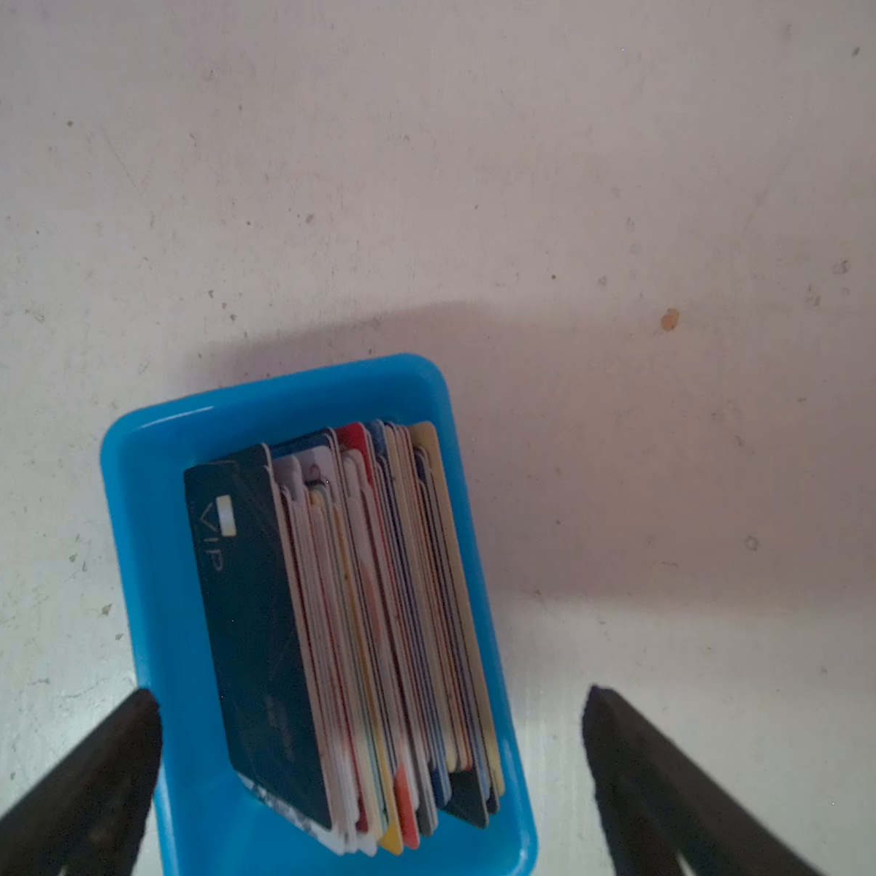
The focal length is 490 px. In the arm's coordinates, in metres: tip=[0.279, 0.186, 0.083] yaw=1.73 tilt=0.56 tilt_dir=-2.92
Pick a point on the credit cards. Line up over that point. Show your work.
Credit cards: pixel (347, 621)
Where the gripper would land: (365, 661)
Gap right in the picture ≈ -0.005 m
Gap up in the picture ≈ 0.009 m
Picture right, in the arm's axes = (cos(yaw), sin(yaw)) = (cos(1.73), sin(1.73)) = (-0.159, 0.987)
Picture up, in the arm's axes = (-sin(yaw), cos(yaw)) = (-0.987, -0.159)
Move = gap right * picture right + gap up * picture up = -0.005 * (-0.159, 0.987) + 0.009 * (-0.987, -0.159) = (-0.008, -0.006) m
New position = tip + move = (0.279, 0.186) + (-0.008, -0.006) = (0.271, 0.180) m
Distance to move = sqrt((-0.008)^2 + (-0.006)^2) = 0.010 m
Already lined up (within 0.02 m)? 0.010 < 0.02, so yes
